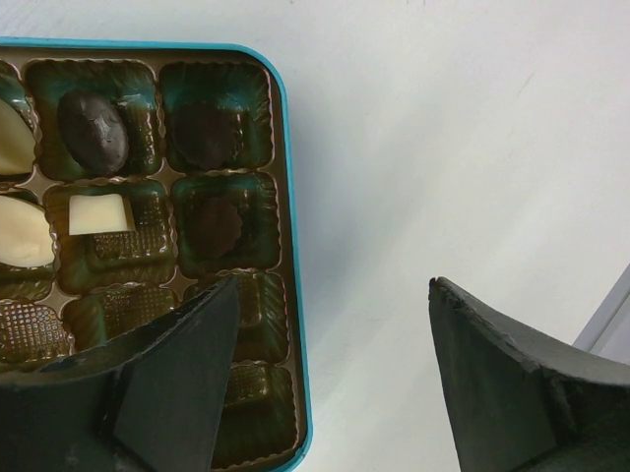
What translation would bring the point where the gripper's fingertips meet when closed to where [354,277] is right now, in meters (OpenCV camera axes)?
(0.017, 0.007, 0.100)

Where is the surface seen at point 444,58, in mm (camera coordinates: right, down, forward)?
(78, -106, 250)

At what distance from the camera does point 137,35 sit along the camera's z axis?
0.202m

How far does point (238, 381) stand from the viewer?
8.83 inches

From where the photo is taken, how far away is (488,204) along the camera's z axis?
0.888 feet

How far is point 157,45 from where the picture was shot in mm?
153

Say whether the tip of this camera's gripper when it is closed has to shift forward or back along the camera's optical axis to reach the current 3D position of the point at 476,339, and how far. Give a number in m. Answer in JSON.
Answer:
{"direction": "back", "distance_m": 0.055}

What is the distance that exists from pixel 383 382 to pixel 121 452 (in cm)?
21.4

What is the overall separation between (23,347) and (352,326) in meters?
0.162

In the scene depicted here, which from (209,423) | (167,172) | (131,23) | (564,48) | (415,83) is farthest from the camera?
(564,48)

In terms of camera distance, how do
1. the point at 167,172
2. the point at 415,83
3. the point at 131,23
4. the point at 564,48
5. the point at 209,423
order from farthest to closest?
the point at 564,48 → the point at 415,83 → the point at 131,23 → the point at 167,172 → the point at 209,423

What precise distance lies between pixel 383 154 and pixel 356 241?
0.172ft

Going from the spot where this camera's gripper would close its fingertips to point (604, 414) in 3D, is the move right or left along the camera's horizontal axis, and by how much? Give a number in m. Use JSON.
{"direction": "right", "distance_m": 0.028}

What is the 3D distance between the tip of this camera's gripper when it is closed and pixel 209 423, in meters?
0.059

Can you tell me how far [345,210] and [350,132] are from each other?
0.145ft

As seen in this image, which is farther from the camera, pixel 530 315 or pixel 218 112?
pixel 530 315

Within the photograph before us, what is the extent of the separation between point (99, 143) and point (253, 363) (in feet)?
0.371

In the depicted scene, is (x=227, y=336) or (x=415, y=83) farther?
(x=415, y=83)

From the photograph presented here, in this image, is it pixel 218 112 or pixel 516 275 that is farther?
pixel 516 275

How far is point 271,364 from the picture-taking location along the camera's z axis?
189 millimetres

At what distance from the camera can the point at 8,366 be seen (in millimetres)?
190

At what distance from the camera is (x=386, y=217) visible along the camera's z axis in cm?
25.0

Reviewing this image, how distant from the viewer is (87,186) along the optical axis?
0.564ft

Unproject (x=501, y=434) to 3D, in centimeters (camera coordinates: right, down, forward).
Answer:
(3.7, 3.9, 8.1)

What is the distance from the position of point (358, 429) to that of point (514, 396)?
0.208m

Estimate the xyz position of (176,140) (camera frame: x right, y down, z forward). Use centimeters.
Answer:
(-5.7, -4.0, 18.0)

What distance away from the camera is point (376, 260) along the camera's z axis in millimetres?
252
